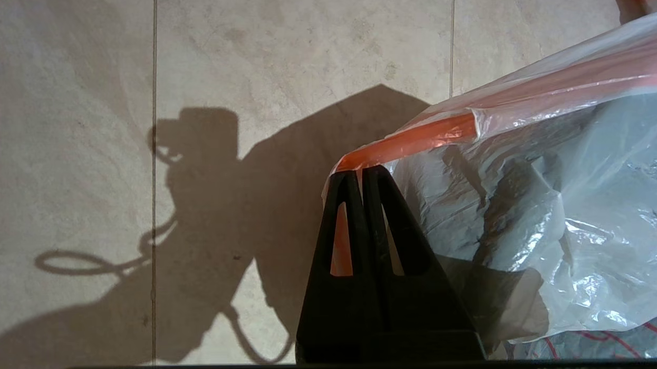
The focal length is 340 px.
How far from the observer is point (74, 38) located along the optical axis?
0.978 feet

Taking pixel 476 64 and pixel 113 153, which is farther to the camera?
pixel 476 64

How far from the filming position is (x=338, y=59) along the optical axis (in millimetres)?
352

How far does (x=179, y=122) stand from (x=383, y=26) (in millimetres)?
228

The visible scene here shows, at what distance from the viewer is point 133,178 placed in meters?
0.316

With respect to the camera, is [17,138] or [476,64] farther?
[476,64]

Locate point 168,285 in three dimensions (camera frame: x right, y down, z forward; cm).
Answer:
(-15.5, 9.7, 33.0)

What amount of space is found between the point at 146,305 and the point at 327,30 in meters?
0.323

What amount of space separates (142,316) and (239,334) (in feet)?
0.308

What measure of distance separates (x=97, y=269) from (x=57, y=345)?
0.255 feet

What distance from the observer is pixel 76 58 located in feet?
0.983

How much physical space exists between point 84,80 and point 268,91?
0.526 feet

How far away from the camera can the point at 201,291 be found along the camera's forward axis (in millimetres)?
336

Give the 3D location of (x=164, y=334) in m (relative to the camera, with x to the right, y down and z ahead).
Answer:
(-0.160, 0.147, 0.332)

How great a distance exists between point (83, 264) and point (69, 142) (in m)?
0.112

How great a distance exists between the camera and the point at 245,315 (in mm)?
347

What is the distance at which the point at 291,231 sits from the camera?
352 mm

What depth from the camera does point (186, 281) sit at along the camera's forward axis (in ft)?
1.093

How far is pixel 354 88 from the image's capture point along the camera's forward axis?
1.172 ft

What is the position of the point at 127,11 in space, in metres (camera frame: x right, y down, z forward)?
(-0.179, -0.154, 0.306)
